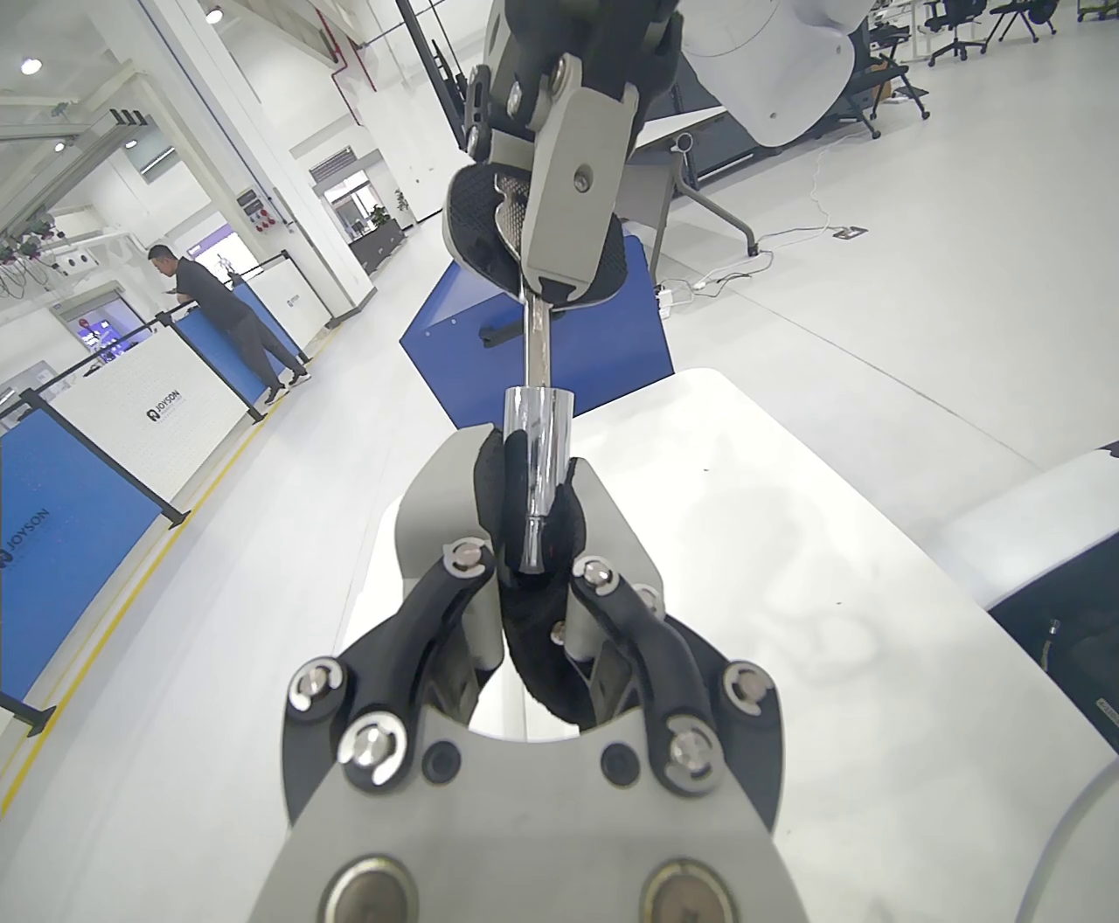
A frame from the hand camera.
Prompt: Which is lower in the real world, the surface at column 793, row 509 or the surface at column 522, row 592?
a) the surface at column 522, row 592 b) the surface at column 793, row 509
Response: b

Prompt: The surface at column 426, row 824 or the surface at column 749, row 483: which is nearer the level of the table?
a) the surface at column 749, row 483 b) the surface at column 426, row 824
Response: a

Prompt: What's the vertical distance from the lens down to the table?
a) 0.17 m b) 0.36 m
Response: b

